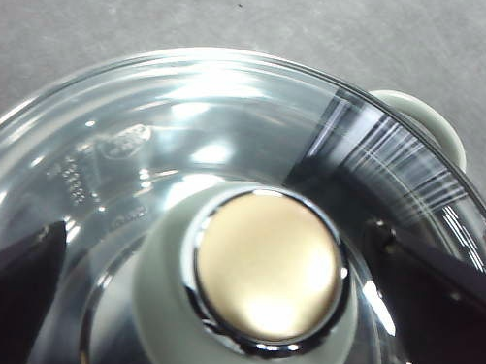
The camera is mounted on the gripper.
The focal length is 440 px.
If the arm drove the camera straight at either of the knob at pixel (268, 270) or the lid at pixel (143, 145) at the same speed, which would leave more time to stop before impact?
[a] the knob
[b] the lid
[b]
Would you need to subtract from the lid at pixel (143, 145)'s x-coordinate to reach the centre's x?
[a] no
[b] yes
[a]
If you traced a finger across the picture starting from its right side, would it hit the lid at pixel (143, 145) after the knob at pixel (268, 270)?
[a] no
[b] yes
[b]
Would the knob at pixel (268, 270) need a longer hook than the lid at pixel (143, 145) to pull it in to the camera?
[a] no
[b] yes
[a]
